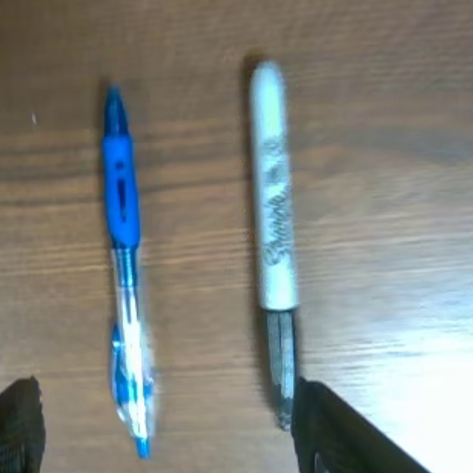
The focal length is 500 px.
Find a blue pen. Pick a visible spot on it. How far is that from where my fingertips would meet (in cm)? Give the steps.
Where the fingertips would meet: at (169, 404), depth ≈ 9.5 cm
Blue pen: at (132, 384), depth ≈ 19.7 cm
Ahead = object depth - fingertip depth = 19.7 - 9.5 = 10.2 cm
Right of the fingertips ≈ -1.5 cm
Down from the fingertips ≈ 3.0 cm
Straight-line distance = √(ahead² + right² + down²) = √(10.2² + (-1.5)² + 3.0²) = 10.7 cm
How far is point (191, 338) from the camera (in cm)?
19.7
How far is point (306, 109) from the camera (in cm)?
17.8
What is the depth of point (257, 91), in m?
0.171
